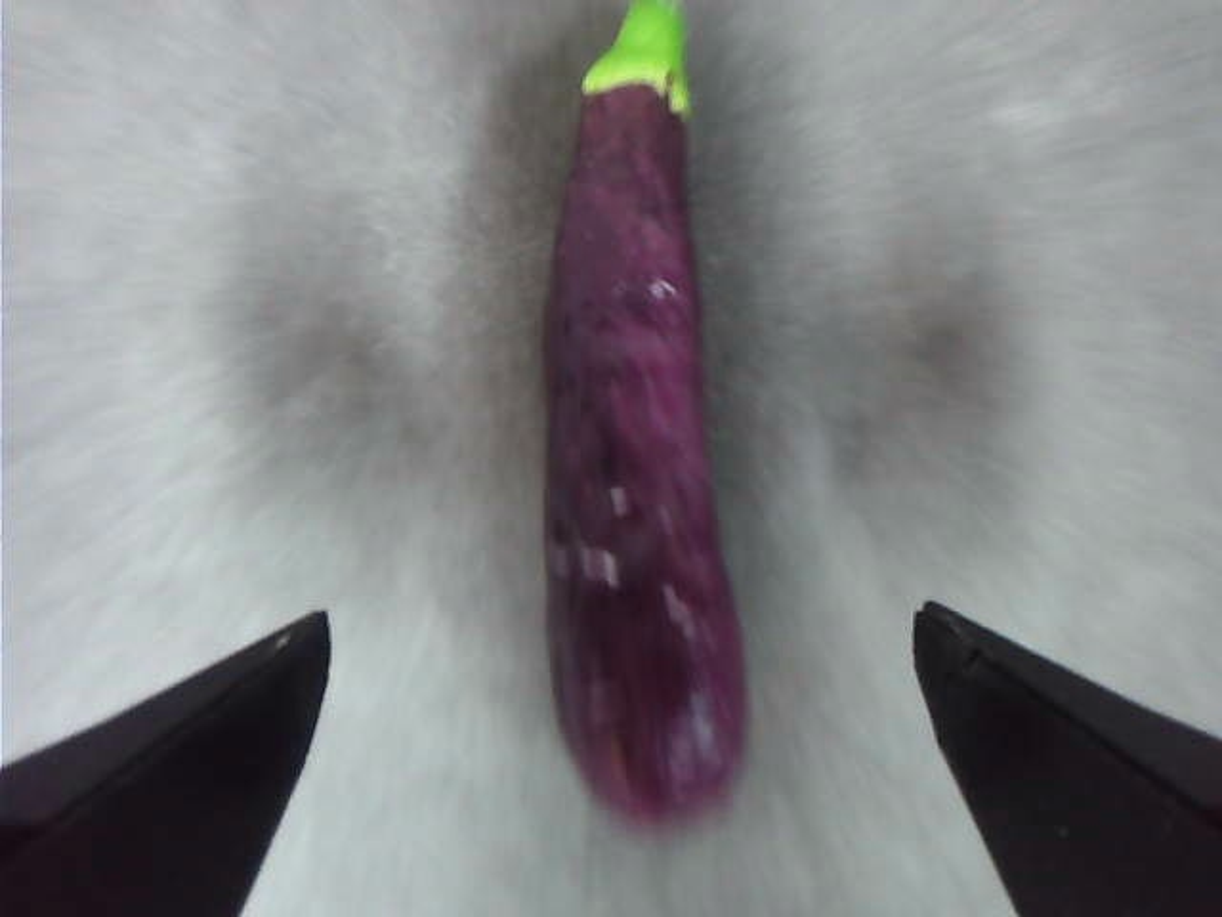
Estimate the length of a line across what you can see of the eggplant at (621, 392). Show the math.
True size ≈ 16.9 cm
Edge pixels: (590, 67), (662, 822)
Size in pixels = √((662 - 590)² + (822 - 67)²) = 758 px
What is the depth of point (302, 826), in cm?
21.0
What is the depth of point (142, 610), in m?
0.22
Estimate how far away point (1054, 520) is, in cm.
20.9
